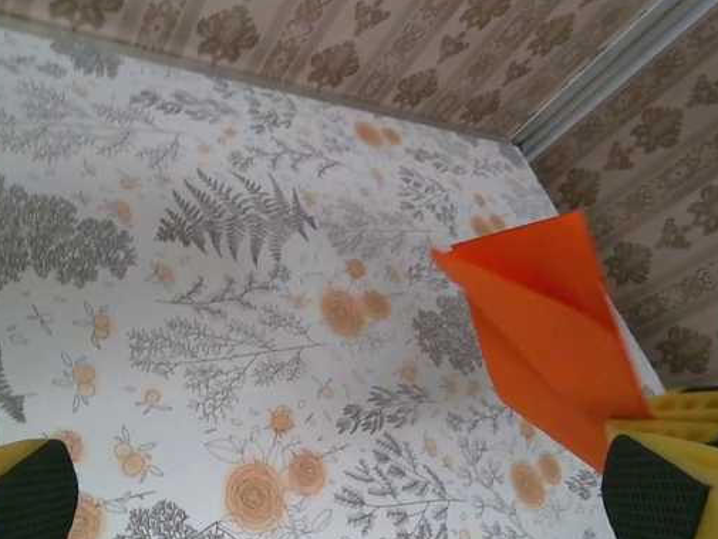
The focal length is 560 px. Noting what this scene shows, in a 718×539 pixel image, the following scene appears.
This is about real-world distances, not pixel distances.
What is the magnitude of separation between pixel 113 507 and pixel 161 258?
6.75 inches

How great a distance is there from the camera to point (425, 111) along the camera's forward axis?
2.612 feet

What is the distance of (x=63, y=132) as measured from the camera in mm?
403

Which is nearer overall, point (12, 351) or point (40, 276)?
point (12, 351)

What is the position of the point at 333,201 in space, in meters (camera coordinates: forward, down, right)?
(0.549, -0.068, -0.026)

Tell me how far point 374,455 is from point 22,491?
1.173ft

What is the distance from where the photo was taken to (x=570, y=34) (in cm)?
76.6

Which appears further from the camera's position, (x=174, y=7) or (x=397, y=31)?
(x=397, y=31)

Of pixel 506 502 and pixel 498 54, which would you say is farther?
pixel 498 54

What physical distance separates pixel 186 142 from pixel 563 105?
64.3 centimetres

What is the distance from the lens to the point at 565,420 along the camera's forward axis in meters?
0.33

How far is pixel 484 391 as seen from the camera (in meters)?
0.53

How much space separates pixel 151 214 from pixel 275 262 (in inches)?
4.18

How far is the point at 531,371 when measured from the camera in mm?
326

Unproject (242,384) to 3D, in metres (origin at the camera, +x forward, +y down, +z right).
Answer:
(0.380, 0.079, -0.081)

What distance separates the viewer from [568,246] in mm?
275

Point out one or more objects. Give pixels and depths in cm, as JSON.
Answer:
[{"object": "paper", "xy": [543, 323], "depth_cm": 28.9}]

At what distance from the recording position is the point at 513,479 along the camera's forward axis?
0.48 metres
